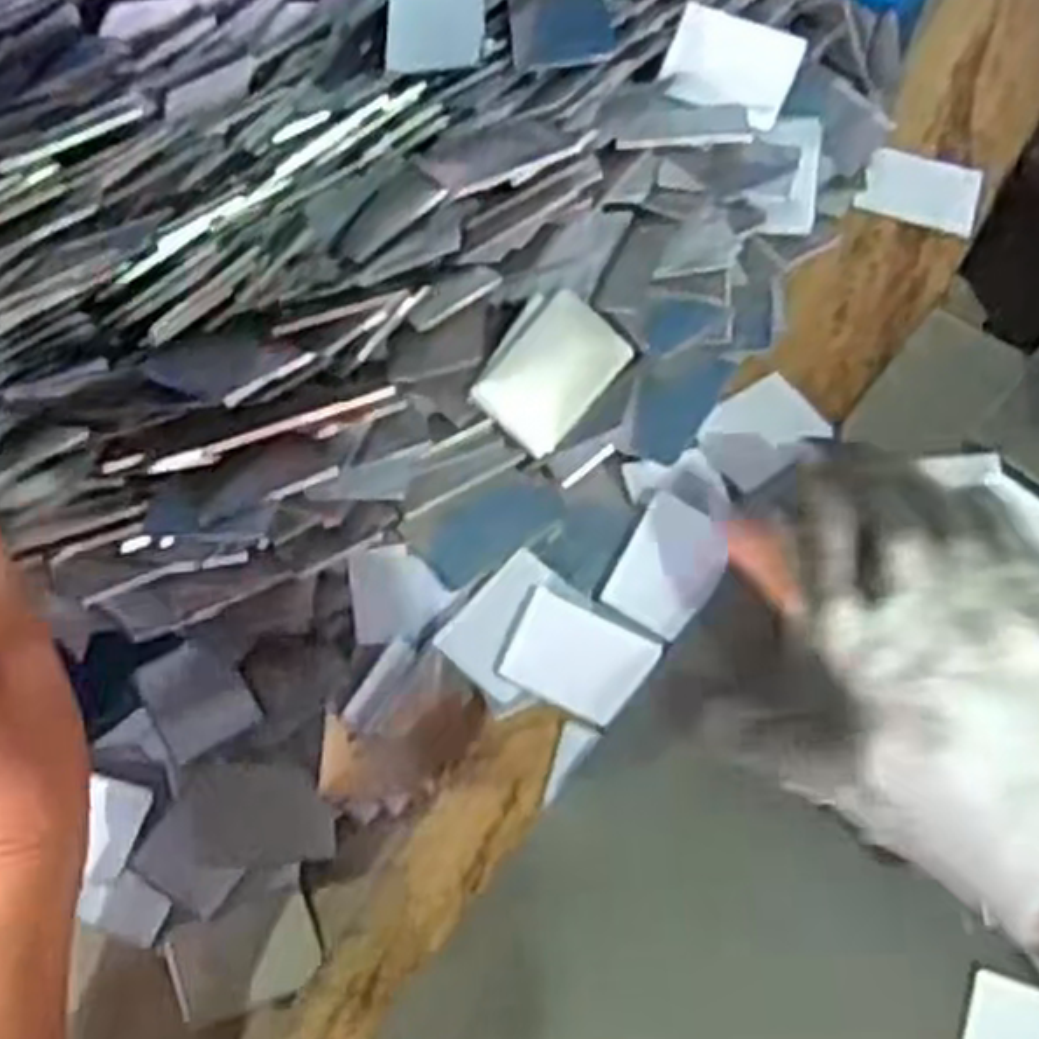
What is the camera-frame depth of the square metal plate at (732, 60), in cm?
49.3
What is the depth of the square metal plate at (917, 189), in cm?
53.3
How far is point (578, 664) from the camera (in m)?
0.44
